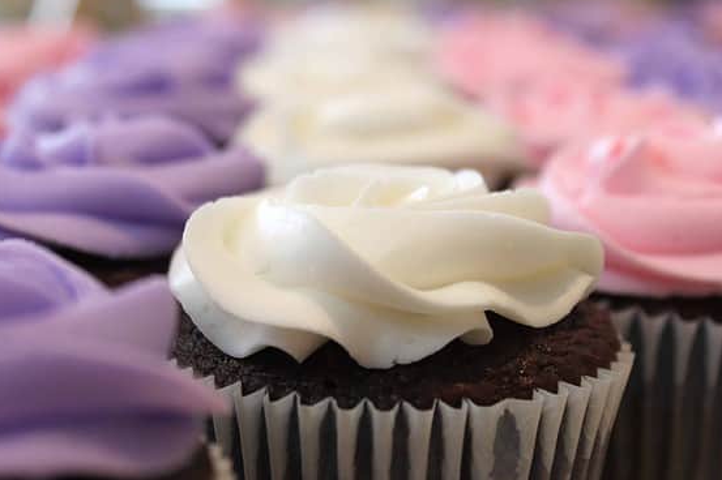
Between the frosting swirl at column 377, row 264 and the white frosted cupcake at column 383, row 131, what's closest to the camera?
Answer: the frosting swirl
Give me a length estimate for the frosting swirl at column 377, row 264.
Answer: 6.8cm
